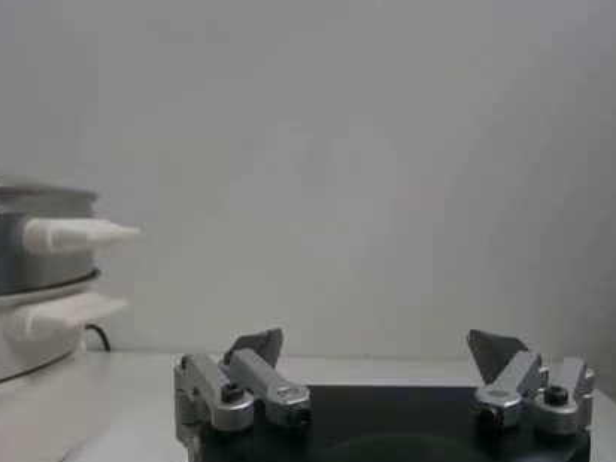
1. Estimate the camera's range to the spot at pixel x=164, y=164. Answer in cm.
71.1 cm
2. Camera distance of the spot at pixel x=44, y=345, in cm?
38.0 cm
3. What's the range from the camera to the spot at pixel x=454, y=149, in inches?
26.3 in
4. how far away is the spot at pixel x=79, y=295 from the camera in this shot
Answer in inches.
16.0 in
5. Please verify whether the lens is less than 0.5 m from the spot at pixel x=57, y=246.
yes
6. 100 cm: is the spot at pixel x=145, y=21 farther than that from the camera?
no
